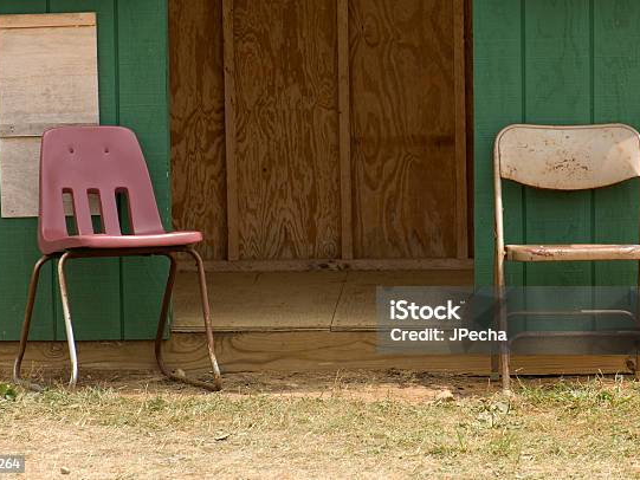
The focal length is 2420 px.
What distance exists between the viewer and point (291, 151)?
1321 centimetres

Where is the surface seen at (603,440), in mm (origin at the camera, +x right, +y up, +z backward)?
(820, -579, -6999)

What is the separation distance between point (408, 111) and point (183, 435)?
6056 millimetres

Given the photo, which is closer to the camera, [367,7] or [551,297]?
[551,297]

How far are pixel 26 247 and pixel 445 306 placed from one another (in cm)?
164

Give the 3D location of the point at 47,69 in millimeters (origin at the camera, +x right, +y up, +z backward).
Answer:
(-1007, 633, -8964)

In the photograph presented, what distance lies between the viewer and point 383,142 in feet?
43.0

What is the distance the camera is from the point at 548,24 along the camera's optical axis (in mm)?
8774

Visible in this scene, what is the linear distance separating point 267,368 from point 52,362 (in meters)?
0.81

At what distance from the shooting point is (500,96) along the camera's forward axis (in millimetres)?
8802

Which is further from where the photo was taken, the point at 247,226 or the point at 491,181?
the point at 247,226

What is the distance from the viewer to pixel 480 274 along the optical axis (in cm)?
885

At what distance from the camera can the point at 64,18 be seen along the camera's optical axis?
8.90m

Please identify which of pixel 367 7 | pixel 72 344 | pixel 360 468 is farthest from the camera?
pixel 367 7

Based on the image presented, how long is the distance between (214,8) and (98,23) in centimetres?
422

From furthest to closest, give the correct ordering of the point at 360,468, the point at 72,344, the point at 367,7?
the point at 367,7 > the point at 72,344 > the point at 360,468

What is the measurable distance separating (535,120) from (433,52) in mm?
4267

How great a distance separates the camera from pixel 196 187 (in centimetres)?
1330

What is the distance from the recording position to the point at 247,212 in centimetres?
1328

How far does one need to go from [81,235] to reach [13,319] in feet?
3.66

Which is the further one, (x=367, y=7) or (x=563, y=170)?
(x=367, y=7)

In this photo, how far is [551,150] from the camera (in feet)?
28.3

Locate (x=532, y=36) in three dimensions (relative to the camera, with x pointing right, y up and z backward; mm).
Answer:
(772, 740, -8781)
